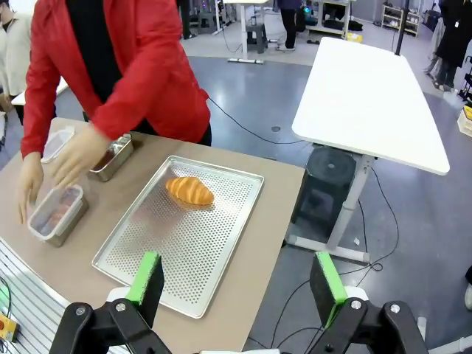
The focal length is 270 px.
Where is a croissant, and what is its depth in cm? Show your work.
Location: (189, 189)
Edges: (189, 177), (189, 203)
Apparent span = 203 - 177 = 26 px
True span ≈ 6.6 cm
Distance from the camera = focal length * true span / apparent span = 270 * 6.6 / 26 = 68.5 cm
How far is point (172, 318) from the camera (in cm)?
49.0
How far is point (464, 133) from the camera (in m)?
2.23
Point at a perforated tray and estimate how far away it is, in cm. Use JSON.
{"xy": [194, 239], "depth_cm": 61.5}
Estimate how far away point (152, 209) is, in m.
0.68
